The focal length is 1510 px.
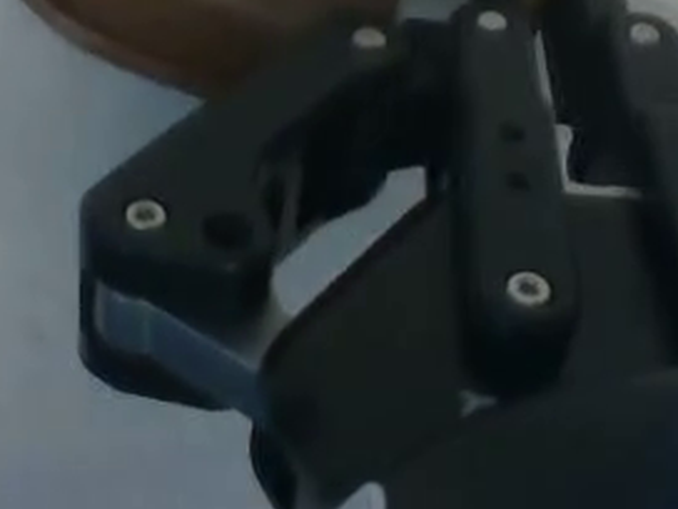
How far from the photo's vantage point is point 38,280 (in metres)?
0.327

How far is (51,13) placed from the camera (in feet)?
0.851

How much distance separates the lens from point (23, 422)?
0.356 m

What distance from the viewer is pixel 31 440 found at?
1.181 feet

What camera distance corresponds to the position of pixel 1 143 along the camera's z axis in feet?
0.992

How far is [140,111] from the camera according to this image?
0.982ft

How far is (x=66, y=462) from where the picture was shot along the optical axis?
1.201 feet
